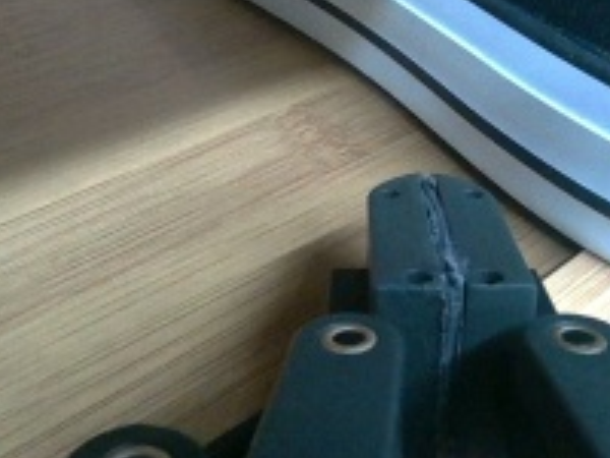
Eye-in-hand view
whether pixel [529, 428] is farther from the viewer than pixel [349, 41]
No.
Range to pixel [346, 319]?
~7.5 cm.
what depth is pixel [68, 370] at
~10.0 cm.
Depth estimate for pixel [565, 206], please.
~11.3 cm.
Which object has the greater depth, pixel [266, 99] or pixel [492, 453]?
Pixel [266, 99].
